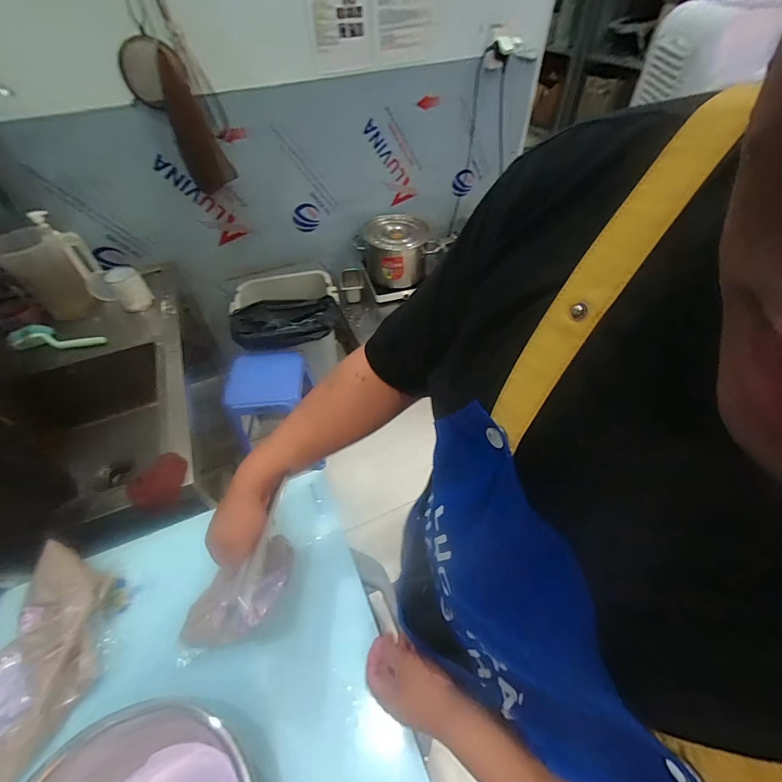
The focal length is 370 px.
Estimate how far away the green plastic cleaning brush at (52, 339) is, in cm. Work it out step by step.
Edges: (7, 338), (107, 339)
Physical size across the view ≈ 30.1 cm
Apparent size = √((107 − 7)² + (339 − 338)²) = 100 px
Depth = focal length × physical size / apparent size = 370 × 30.1 / 100 = 111.4 cm
